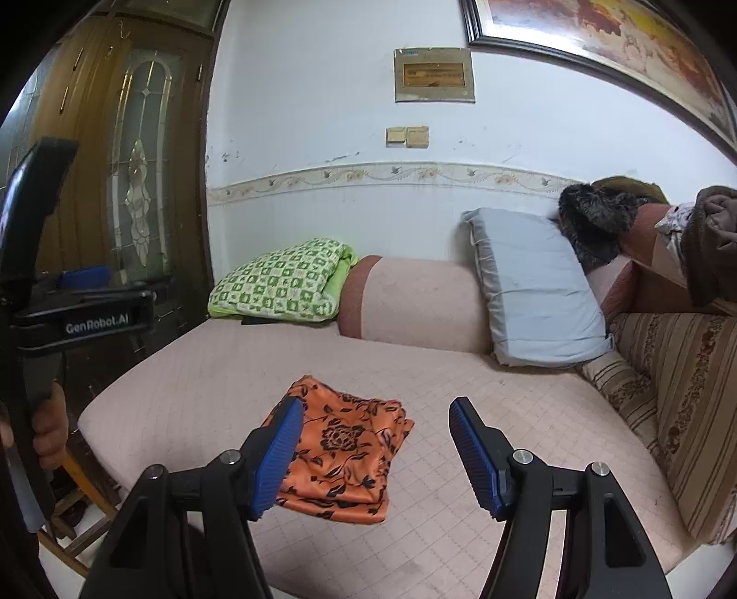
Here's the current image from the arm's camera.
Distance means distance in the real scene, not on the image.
The Euclidean distance from the spot at (282, 265) to the spot at (514, 368) measures 825 millimeters.
The depth of the spot at (514, 368) is 703 millimeters.
The straight-line distance between the spot at (197, 173) and the spot at (166, 226) is 327 millimeters.
By my estimate, the spot at (197, 173) is 1076 millimeters from the camera.
Comparing how far the spot at (282, 265) and the spot at (394, 456) are from the camera, the nearer is the spot at (394, 456).
The actual distance between the spot at (394, 456) and the spot at (338, 305) is close to 575 millimeters.
